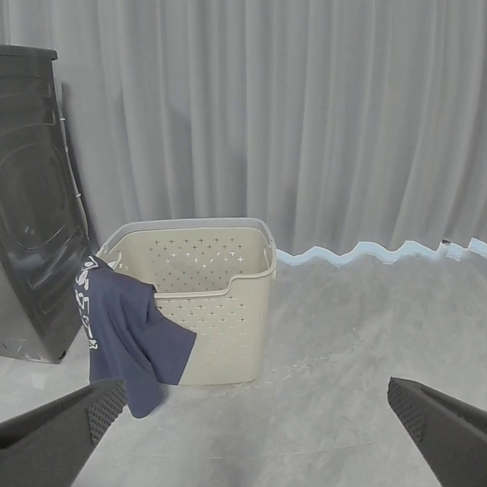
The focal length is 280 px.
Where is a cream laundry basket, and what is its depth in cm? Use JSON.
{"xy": [211, 270], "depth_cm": 77.1}
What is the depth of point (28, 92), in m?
0.554
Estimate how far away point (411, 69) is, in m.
0.822
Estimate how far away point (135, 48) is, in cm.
77.0
